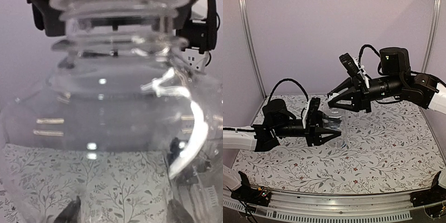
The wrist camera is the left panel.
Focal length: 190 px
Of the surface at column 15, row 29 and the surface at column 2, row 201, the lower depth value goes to the surface at column 2, row 201.
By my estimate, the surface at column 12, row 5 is 24in from the camera.
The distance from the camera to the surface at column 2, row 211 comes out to 15in.
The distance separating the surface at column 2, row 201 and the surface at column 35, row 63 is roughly 20in.
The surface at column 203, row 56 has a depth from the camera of 16in.
